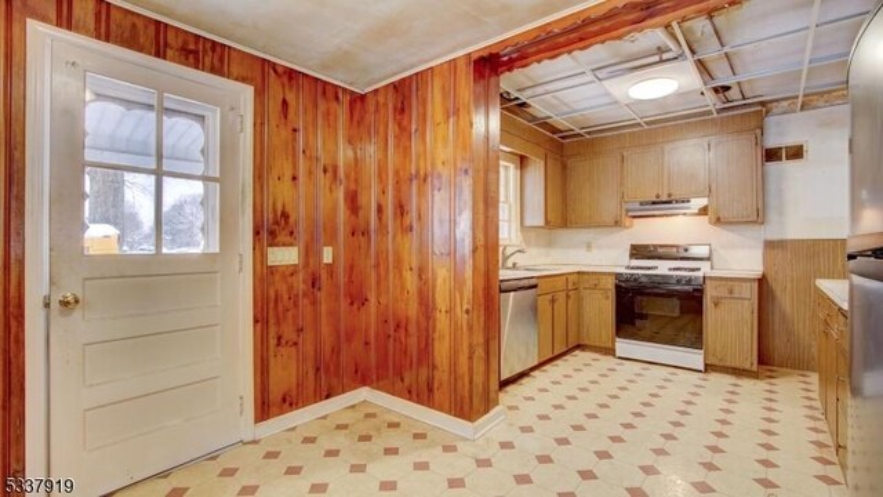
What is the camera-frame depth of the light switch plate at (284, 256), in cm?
273.6
